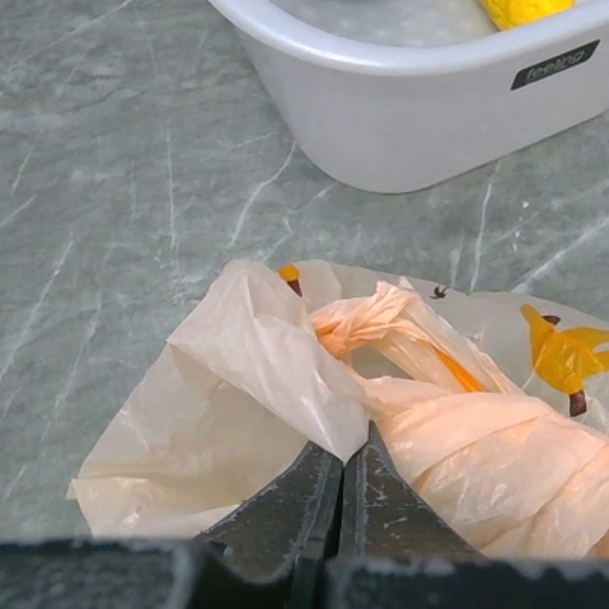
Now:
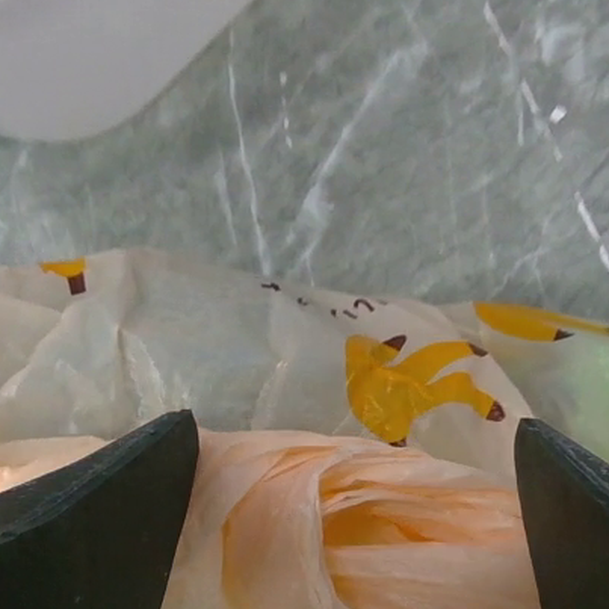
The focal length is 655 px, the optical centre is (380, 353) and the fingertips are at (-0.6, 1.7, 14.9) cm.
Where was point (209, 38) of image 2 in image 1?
[484, 162]
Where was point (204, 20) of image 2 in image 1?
[492, 146]
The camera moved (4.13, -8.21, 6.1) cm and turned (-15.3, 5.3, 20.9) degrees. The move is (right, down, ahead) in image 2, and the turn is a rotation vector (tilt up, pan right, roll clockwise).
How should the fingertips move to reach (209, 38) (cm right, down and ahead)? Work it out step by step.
In image 1: (484, 162)
Lens distortion: small
With the camera's turn undone = (484, 162) rotated by (15.3, -5.3, -20.9) degrees = (315, -61)
Parallax in x = 315 − 209 = 106 px
Pixels from centre = 315 − 380 = -65 px
Depth = (focal length × move right − pixels from centre × move ahead) ÷ parallax = (655 × 4.13 − (-65) × 6.1) ÷ 106 = (2705.15 − (-396.5)) ÷ 106 = 3101.65 ÷ 106 = 29.3 cm
Right of the camera = (x − centre x) × depth ÷ focal length = (209 − 380) × 29.3 ÷ 655 = -7.6 cm
Down from the camera = (y − centre y) × depth ÷ focal length = (38 − 353) × 29.3 ÷ 655 = -14.1 cm
Offset = (right, down, depth) − fingertips = (-7.6, -14.1, 29.3) − (-0.6, 1.7, 14.9) = (-7.0, -15.8, 14.4) cm
Would closing now pinch that exact spot? no
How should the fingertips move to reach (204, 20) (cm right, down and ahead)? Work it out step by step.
In image 1: (492, 146)
Lens distortion: small
With the camera's turn undone = (492, 146) rotated by (15.3, -5.3, -20.9) degrees = (317, -84)
Parallax in x = 317 − 204 = 113 px
Pixels from centre = 317 − 380 = -63 px
Depth = (focal length × move right − pixels from centre × move ahead) ÷ parallax = (655 × 4.13 − (-63) × 6.1) ÷ 113 = (2705.15 − (-384.3)) ÷ 113 = 3089.45 ÷ 113 = 27.3 cm
Right of the camera = (x − centre x) × depth ÷ focal length = (204 − 380) × 27.3 ÷ 655 = -7.3 cm
Down from the camera = (y − centre y) × depth ÷ focal length = (20 − 353) × 27.3 ÷ 655 = -13.9 cm
Offset = (right, down, depth) − fingertips = (-7.3, -13.9, 27.3) − (-0.6, 1.7, 14.9) = (-6.7, -15.6, 12.4) cm
Would closing now pinch that exact spot? no
